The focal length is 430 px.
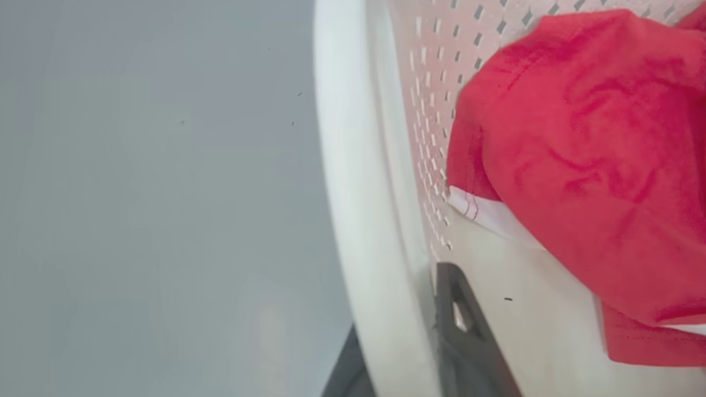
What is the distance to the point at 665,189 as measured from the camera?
19.8cm

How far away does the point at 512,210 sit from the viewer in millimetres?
213

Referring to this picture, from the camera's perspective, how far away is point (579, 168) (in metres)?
0.207

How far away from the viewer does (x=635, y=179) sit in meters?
0.202

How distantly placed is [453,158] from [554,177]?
0.174 ft

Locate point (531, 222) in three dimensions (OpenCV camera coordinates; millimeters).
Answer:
(89, 12, 208)

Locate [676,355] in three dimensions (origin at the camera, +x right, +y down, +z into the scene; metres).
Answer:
(0.158, 0.078, 0.188)

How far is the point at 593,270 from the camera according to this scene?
0.199 m

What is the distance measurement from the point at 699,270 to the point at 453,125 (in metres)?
0.138

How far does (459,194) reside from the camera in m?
0.232

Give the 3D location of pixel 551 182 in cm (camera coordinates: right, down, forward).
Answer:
(9.8, -0.8, 20.6)

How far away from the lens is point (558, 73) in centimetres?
21.4

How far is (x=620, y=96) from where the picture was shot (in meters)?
0.210

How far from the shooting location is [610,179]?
0.204m
